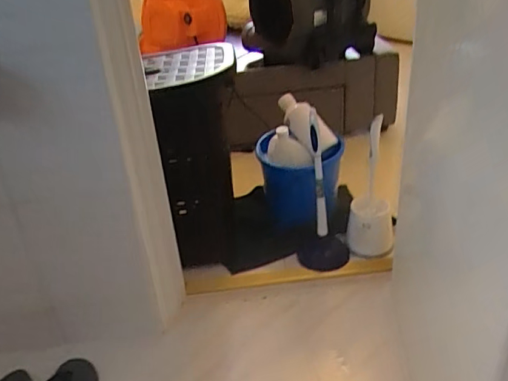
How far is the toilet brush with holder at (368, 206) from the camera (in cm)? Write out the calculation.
Opposite edges: (372, 121), (383, 255)
Actual size ≈ 36.4 cm
Apparent size = √((383 - 372)² + (255 - 121)²) = 134 px
Focal length ≈ 480 px
Distance = focal length × actual size / apparent size = 480 × 36.4 / 134 = 130.4 cm
